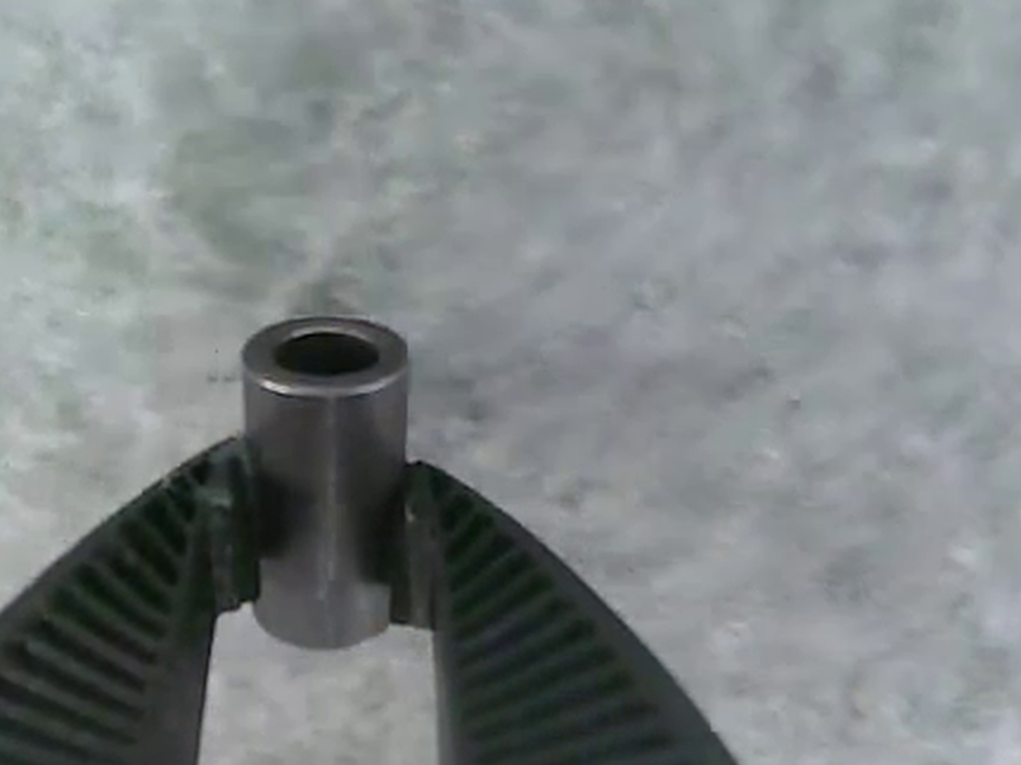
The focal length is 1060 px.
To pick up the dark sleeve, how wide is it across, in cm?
1.6

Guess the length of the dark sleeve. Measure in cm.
3.8

